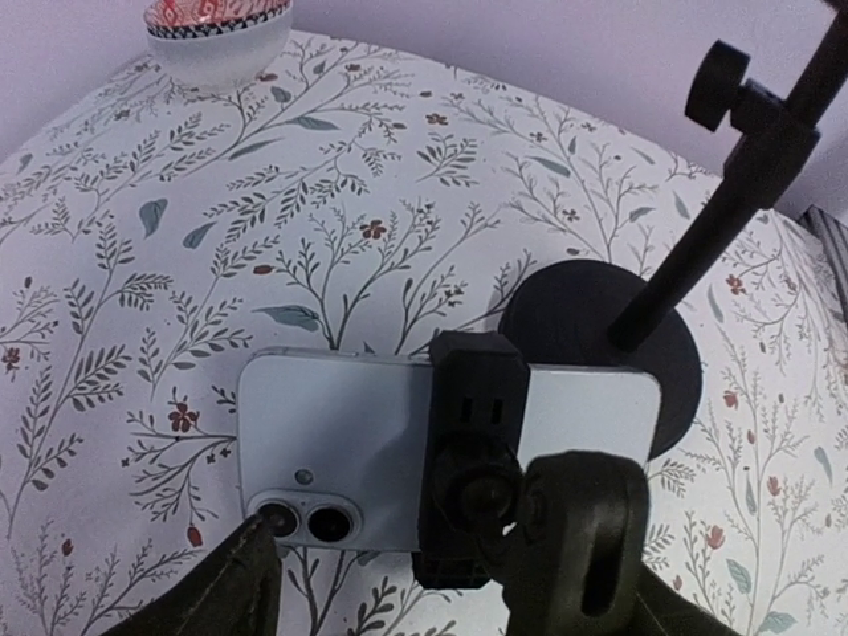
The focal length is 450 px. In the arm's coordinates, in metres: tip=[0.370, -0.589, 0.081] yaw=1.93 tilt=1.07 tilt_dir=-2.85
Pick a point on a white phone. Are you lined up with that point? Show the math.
White phone: pixel (331, 423)
Going straight down, the gripper lands at: (402, 556)
Error right in the image ≈ -0.023 m
Error up in the image ≈ 0.035 m
Image right, in the arm's axes = (cos(yaw), sin(yaw)) = (cos(1.93), sin(1.93)) = (-0.352, 0.936)
Image up, in the arm's axes = (-sin(yaw), cos(yaw)) = (-0.936, -0.352)
Move = error right × image right + error up × image up = -0.023 × (-0.352, 0.936) + 0.035 × (-0.936, -0.352) = (-0.025, -0.034) m
New position = tip + move = (0.370, -0.589) + (-0.025, -0.034) = (0.345, -0.623) m
Length of the move = √((-0.025)² + (-0.034)²) = 0.042 m
Lined up (within 0.02 m)? 0.042 ≥ 0.02, so no
